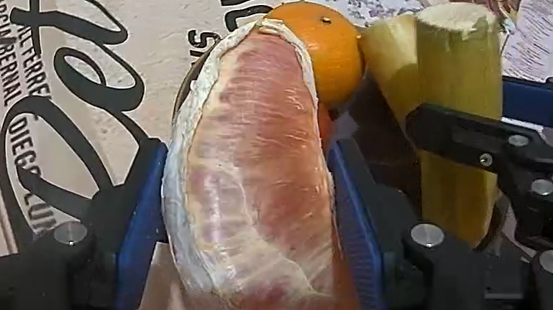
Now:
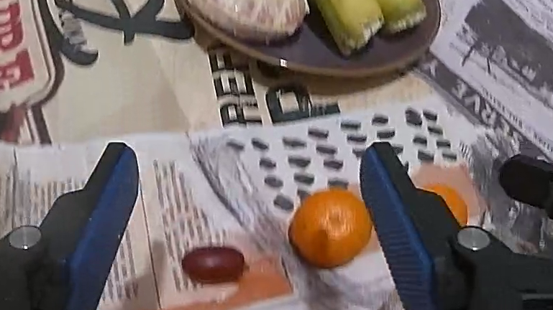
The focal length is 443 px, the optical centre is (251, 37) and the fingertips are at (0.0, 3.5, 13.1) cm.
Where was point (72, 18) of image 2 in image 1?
[43, 205]
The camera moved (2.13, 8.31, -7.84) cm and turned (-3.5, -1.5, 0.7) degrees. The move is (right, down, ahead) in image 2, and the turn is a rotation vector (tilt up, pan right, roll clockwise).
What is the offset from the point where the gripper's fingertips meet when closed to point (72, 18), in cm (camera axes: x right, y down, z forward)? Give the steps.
In image 1: (43, 205)
Lens distortion: too large to triangulate
Estimated depth: about 27.3 cm
Right of the camera: about -11.7 cm
Down from the camera: about -1.3 cm
Offset = (right, down, depth) - fingertips = (-11.7, -1.3, 27.3) - (0.0, 3.5, 13.1) = (-11.7, -4.8, 14.2) cm
Would the fingertips close on that exact spot? no
